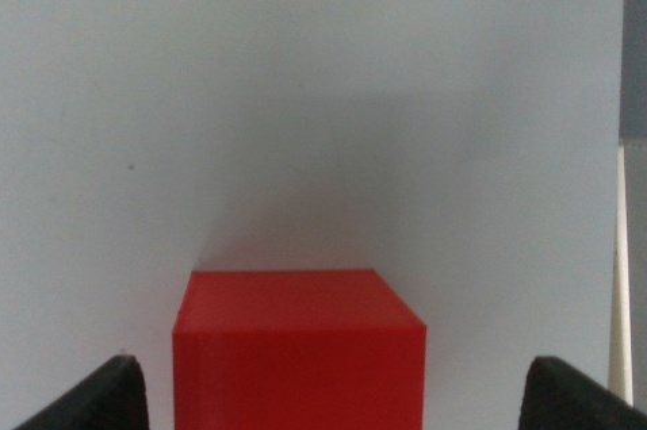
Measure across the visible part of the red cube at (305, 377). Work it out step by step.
Actual size ≈ 5.1 cm
Endpoints: (173, 377), (424, 377)
Size in pixels = 424 - 173 = 251 px
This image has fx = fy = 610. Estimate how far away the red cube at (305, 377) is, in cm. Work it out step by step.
Distance = focal length × actual size / size in pixels = 610 × 5.1 / 251 = 12.4 cm
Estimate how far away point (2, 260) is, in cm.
15.8
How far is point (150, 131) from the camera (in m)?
0.16
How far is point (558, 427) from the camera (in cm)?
10.4
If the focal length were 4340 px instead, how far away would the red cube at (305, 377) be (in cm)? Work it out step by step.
Distance = focal length × actual size / size in pixels = 4340 × 5.1 / 251 = 88.2 cm
